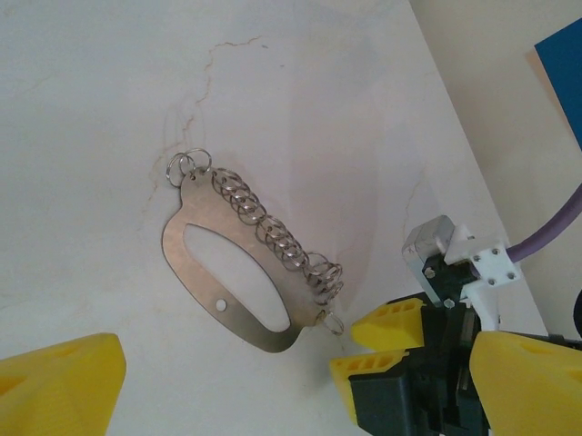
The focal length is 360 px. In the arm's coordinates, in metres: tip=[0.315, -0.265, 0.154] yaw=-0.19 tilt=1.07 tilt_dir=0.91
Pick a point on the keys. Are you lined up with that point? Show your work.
Keys: pixel (274, 234)
Spot straight below the gripper: (136, 369)
Offset right in the picture ≈ 0.085 m
Offset up in the picture ≈ 0.099 m
Picture right, in the arm's axes = (cos(yaw), sin(yaw)) = (cos(-0.19), sin(-0.19)) = (0.982, -0.189)
Picture up, in the arm's axes = (-sin(yaw), cos(yaw)) = (0.189, 0.982)
Move = offset right * picture right + offset up * picture up = 0.085 * (0.982, -0.189) + 0.099 * (0.189, 0.982) = (0.102, 0.081) m
Target = tip + move = (0.315, -0.265) + (0.102, 0.081) = (0.417, -0.184) m
Distance to move = sqrt(0.102^2 + 0.081^2) = 0.130 m
Lined up (within 0.02 m)? 0.130 >= 0.02, so no
